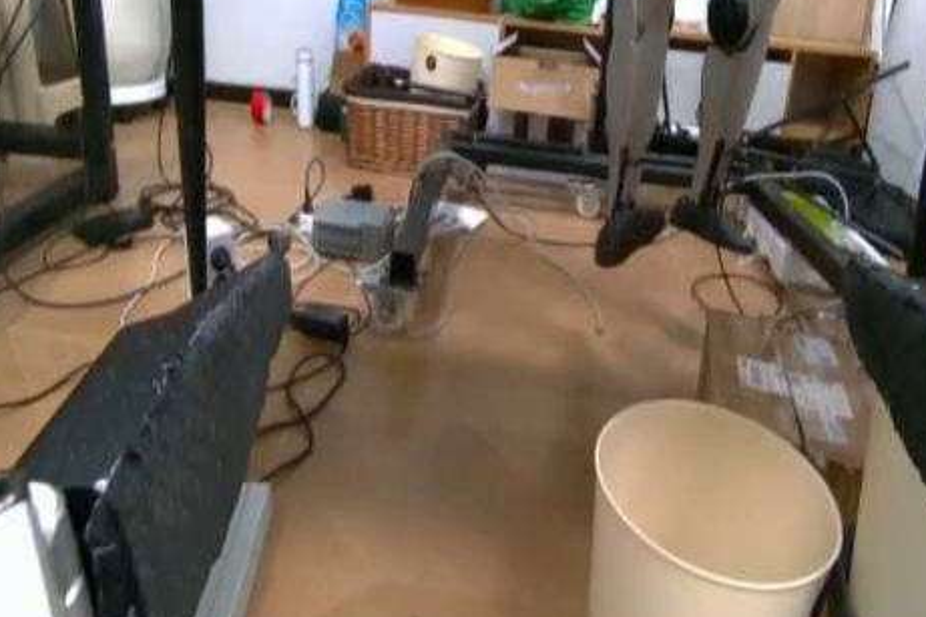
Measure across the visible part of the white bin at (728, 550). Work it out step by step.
Actual size ≈ 21.4 cm
Edge pixels: (593, 545), (836, 555)
Size in pixels = sqrt((836 - 593)^2 + (555 - 545)^2) = 243 px
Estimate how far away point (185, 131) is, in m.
1.033
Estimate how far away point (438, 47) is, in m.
2.121
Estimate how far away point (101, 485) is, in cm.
7.1
